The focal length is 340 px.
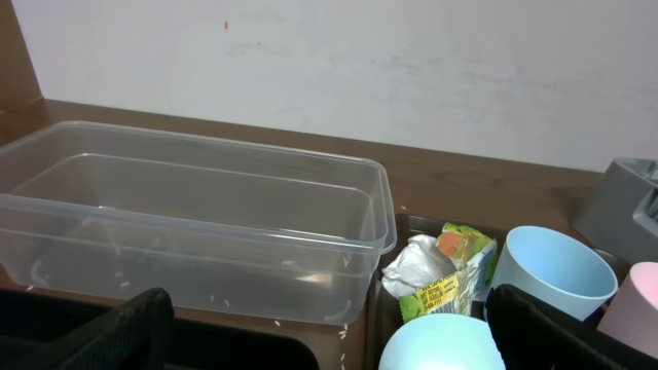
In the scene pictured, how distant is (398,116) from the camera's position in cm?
59.1

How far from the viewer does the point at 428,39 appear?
1.722ft

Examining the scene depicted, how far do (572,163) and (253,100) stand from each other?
59.5cm

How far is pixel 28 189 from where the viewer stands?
0.954 ft

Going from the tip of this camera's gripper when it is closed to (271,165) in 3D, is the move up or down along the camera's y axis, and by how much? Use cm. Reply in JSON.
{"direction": "up", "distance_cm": 5.3}

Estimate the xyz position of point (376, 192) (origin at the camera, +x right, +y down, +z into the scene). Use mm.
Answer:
(40, 7, 301)

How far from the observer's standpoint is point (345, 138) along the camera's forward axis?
0.62 meters

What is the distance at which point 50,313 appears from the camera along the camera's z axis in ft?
0.75

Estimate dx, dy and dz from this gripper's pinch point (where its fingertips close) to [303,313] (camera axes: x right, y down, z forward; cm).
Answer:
(-2.2, 7.3, 18.2)

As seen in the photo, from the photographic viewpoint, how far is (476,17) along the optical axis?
506 millimetres

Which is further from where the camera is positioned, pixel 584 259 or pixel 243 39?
pixel 243 39

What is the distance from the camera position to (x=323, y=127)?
610 mm

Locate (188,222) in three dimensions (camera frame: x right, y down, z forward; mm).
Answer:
(-98, 25, 229)

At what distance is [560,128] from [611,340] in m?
0.64

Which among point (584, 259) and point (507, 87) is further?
point (507, 87)

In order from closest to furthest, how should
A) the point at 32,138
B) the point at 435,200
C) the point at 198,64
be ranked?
the point at 32,138, the point at 435,200, the point at 198,64

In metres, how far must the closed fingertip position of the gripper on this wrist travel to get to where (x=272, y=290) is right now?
0.19

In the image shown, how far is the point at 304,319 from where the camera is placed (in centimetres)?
27.7

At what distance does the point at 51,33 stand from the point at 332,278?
654mm

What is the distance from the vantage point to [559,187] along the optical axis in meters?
0.55

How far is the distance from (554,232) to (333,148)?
0.36 metres

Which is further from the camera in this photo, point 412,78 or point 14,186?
point 412,78

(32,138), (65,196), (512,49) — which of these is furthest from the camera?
(512,49)

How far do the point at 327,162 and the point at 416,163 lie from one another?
27.3 cm

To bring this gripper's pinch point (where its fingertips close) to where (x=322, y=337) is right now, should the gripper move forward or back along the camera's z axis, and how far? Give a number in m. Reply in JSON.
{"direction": "forward", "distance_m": 0.170}

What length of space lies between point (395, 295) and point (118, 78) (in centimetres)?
59.8

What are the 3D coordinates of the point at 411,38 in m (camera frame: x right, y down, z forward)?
(0.126, -0.233, 0.526)
